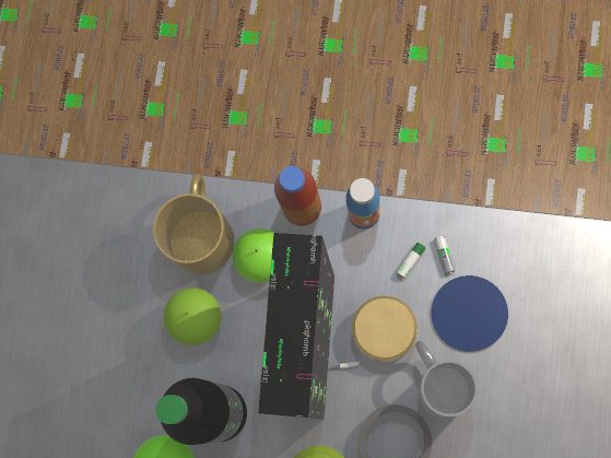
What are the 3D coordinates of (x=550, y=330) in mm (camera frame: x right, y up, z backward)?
(323, -134, -1253)

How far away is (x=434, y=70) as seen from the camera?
6.900ft

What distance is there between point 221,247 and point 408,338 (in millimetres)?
269

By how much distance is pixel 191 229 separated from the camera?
51.76 inches

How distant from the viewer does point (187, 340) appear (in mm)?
1234

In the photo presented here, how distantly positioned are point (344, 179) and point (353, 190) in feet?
2.939

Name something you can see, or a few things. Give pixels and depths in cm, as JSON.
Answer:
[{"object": "battery", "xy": [410, 260], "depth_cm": 127.2}, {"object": "coaster", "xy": [469, 313], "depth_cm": 126.2}, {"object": "bottle", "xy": [201, 412], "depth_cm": 103.9}]

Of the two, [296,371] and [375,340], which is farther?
[375,340]

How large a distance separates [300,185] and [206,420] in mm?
305

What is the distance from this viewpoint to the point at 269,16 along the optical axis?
7.083 feet

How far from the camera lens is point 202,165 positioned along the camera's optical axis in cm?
210.0

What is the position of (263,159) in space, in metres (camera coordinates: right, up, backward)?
(-0.091, 0.153, -2.093)

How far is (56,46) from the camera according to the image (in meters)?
2.185

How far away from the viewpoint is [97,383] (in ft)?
4.217

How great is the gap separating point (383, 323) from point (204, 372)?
250 mm

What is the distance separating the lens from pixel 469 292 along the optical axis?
4.158 feet
